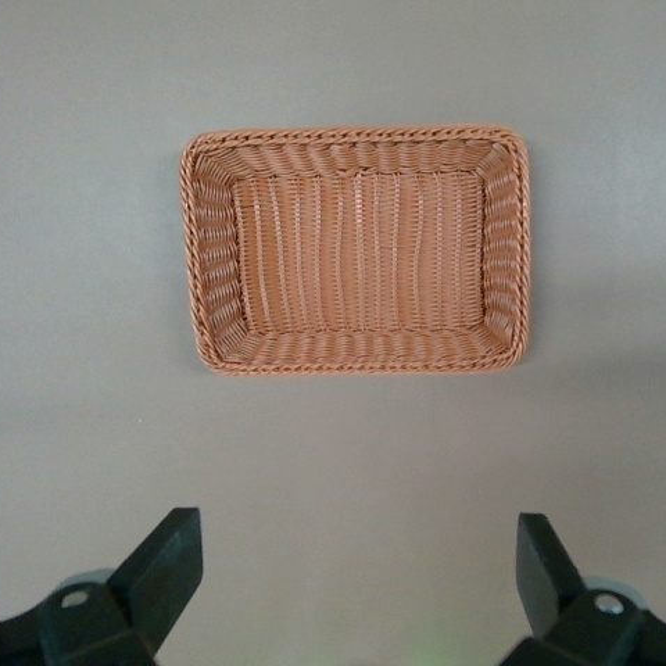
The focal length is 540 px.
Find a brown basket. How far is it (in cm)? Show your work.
Pixel: (210, 250)
Endpoints: (186, 255), (530, 247)
Size in pixels = sqrt((530 - 186)**2 + (255 - 247)**2) = 344 px
Actual size ~ 34.8 cm
Depth = focal length * actual size / size in pixels = 540 * 34.8 / 344 = 54.6 cm
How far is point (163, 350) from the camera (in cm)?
62.4
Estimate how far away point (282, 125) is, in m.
0.580
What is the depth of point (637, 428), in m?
0.635
